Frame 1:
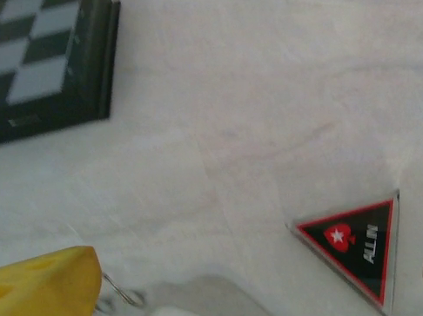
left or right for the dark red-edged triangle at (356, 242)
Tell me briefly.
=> I'm going with right.
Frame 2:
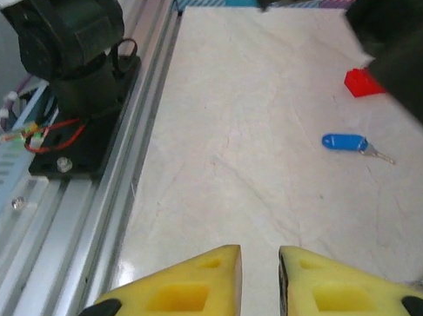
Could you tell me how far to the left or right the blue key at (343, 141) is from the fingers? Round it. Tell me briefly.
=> Estimate: 4 inches to the right.
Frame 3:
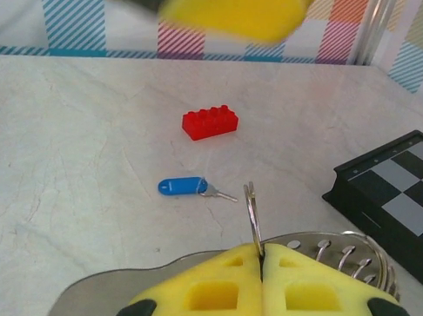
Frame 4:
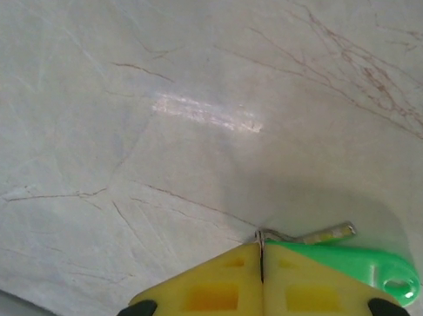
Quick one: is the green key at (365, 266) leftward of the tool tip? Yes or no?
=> No
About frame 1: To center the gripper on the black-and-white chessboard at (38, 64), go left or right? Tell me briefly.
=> Going by the photo, left.
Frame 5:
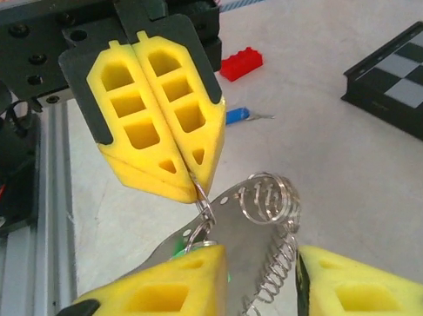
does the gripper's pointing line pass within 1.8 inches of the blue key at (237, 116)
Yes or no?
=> No
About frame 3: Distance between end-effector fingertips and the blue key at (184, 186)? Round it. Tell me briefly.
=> 10 inches from the fingertips.
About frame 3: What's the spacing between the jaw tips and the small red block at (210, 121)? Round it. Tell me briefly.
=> roughly 13 inches
